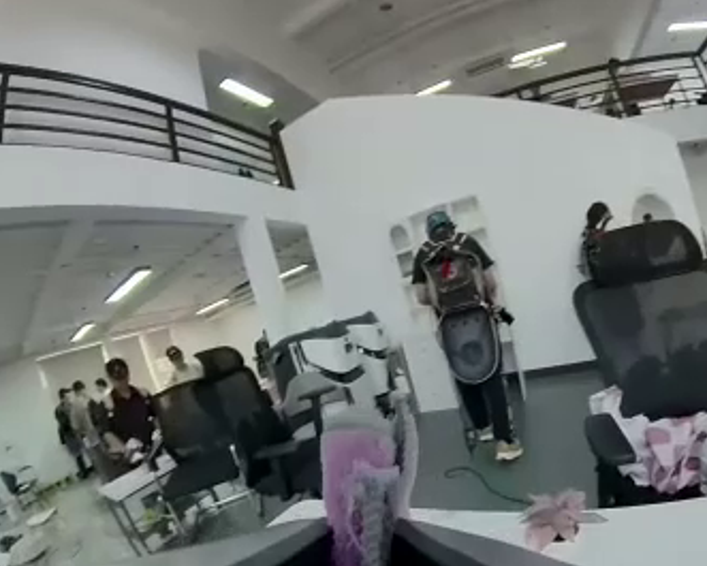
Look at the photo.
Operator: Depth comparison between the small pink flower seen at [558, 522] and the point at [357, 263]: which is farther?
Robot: The point at [357, 263], it's more distant.
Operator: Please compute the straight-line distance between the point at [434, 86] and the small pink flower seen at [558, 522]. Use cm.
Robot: It's about 856.1 cm.
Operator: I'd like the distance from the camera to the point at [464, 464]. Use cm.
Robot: Roughly 177.2 cm from the viewpoint.
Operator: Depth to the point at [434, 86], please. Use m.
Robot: 7.143 m from the camera.
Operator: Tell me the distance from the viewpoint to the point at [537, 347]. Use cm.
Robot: Roughly 289.5 cm.
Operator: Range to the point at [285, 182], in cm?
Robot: 422.2 cm.
